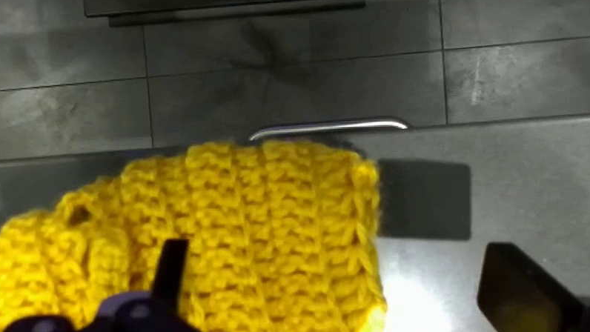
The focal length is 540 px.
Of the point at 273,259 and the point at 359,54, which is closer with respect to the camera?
the point at 273,259

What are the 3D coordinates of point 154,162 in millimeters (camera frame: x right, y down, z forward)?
(-50, -1, 189)

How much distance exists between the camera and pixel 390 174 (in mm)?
222

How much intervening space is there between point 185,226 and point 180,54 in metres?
0.985

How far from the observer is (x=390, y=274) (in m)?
0.221

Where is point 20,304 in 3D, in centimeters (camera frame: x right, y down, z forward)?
(-9.6, 4.8, 17.9)

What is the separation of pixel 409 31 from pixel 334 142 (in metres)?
0.967

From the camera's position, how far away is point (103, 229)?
0.179m

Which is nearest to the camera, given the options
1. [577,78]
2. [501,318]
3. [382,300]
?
[501,318]

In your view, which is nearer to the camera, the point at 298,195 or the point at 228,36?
the point at 298,195

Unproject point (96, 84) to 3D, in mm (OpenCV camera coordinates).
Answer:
(-411, -169, 1105)

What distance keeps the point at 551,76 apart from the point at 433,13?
26.2 cm

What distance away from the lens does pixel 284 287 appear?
17.4 cm

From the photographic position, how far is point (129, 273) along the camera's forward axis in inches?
6.91

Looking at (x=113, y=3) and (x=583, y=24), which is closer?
(x=113, y=3)

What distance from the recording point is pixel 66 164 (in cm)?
21.7

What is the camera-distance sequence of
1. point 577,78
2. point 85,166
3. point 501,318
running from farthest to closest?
point 577,78, point 85,166, point 501,318

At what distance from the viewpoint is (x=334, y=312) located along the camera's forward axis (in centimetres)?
17.2

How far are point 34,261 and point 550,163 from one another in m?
0.197

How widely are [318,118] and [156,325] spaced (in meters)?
1.026

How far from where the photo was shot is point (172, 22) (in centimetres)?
111.3

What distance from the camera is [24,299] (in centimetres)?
17.8

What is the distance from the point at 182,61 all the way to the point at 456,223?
0.965 meters
